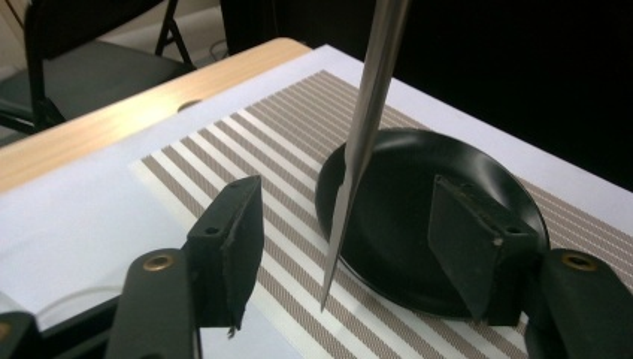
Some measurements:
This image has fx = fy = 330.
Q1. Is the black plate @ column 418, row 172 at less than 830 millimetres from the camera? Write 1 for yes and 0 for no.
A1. 1

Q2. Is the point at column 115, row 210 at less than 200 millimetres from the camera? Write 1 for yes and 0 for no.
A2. 0

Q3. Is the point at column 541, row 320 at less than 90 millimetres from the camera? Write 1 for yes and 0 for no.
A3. 1

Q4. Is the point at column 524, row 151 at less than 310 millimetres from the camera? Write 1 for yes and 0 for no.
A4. 0

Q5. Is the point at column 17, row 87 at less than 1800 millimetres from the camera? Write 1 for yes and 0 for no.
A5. 1

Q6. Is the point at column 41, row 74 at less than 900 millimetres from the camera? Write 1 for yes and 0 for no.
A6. 1

